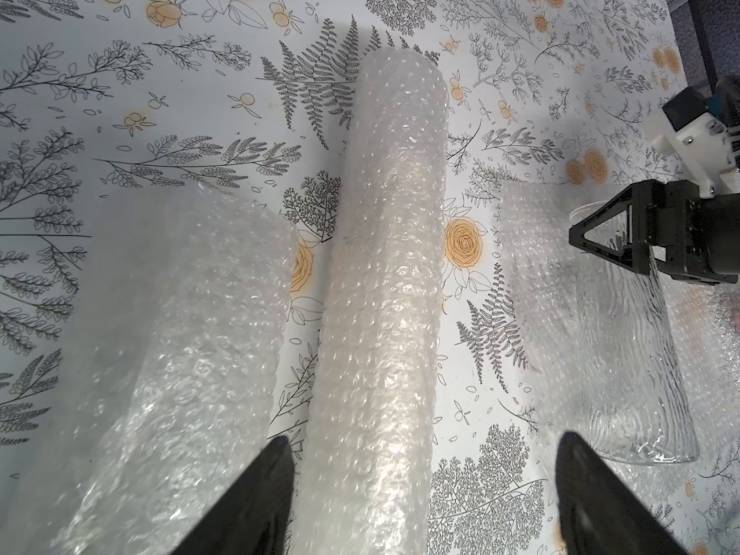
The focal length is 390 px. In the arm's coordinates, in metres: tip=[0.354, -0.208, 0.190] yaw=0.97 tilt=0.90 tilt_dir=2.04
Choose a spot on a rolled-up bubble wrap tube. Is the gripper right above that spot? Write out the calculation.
Rolled-up bubble wrap tube: at (358, 537)
Where the gripper would land: (273, 394)
Offset right in the picture ≈ 0.032 m
Offset up in the picture ≈ -0.057 m
Picture right, in the arm's axes = (cos(yaw), sin(yaw)) = (cos(0.97), sin(0.97)) = (0.565, 0.825)
Picture up, in the arm's axes = (-sin(yaw), cos(yaw)) = (-0.825, 0.565)
Move = offset right × picture right + offset up × picture up = 0.032 × (0.565, 0.825) + (-0.057) × (-0.825, 0.565) = (0.065, -0.006) m
Goal = tip + move = (0.354, -0.208) + (0.065, -0.006) = (0.419, -0.214) m
Length of the move = √(0.065² + (-0.006)²) = 0.065 m
Lined up (within 0.02 m)? 0.065 ≥ 0.02, so no
